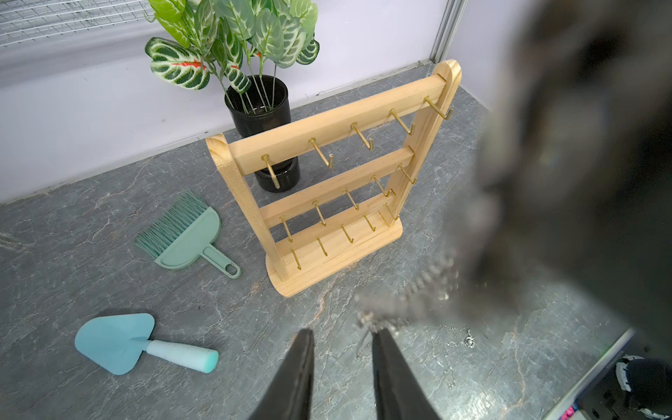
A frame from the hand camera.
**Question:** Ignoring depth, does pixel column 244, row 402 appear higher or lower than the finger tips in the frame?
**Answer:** In the frame, pixel column 244, row 402 appears lower than the finger tips.

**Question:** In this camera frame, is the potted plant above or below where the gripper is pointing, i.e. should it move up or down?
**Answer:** Should be up.

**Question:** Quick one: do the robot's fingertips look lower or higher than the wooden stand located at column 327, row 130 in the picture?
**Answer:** The robot's fingertips are lower in the picture.

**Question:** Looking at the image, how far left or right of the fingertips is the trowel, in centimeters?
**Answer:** 32.0cm left or so.

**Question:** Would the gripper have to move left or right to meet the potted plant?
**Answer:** Left!

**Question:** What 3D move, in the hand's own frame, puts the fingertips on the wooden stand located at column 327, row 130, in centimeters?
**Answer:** You'd move 1.0cm left, 5.3cm up and 14.0cm forward.

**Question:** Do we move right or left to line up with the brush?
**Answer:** My answer: left.

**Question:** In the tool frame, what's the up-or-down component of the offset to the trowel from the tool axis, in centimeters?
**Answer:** That's 22.7cm down, gripper frame.

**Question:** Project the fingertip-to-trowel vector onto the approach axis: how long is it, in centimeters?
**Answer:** 15.9cm from the fingertips.

